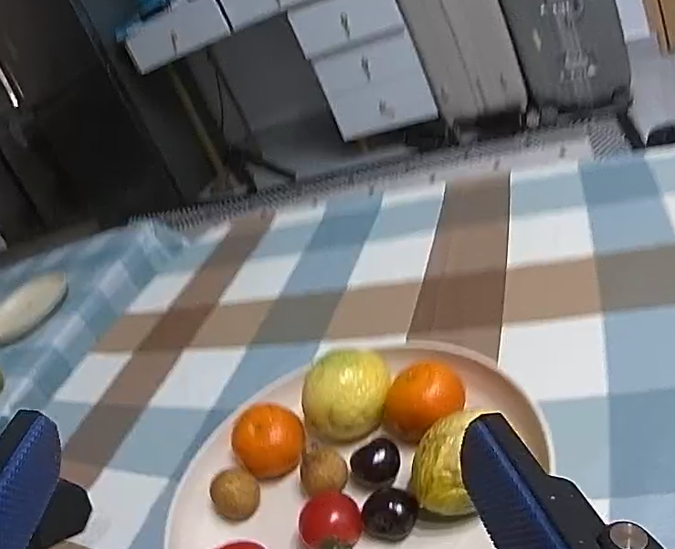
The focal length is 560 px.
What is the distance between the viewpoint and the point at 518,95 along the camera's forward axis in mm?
1811

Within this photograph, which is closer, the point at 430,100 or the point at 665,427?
the point at 665,427

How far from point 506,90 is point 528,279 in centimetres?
162.4

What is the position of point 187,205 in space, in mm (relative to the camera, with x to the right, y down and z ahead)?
(-659, -305, 2412)

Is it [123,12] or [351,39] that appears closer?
[351,39]

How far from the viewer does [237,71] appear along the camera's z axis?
8.186 ft

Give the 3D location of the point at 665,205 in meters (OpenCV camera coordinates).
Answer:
(0.263, -0.054, 0.390)

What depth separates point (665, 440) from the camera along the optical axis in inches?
9.40

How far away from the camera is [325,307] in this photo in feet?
1.49

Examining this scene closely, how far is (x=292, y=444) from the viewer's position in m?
0.31

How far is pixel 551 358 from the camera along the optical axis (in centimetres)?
31.9

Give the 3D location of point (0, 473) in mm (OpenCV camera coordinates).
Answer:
(-57, 35, 80)

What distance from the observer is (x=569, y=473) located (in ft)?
0.82

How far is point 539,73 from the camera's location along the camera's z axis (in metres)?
1.73

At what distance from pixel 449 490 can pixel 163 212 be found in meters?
2.40

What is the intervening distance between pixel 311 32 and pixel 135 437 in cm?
177.6

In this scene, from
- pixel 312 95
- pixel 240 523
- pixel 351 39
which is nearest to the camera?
pixel 240 523

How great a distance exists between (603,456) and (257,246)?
0.43m

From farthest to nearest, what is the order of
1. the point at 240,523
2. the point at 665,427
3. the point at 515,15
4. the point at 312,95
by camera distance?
the point at 312,95
the point at 515,15
the point at 240,523
the point at 665,427

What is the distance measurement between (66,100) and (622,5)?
8.292 ft

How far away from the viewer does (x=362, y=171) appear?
206.7 centimetres

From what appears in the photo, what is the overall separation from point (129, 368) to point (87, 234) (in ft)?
7.77

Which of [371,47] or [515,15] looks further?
[371,47]
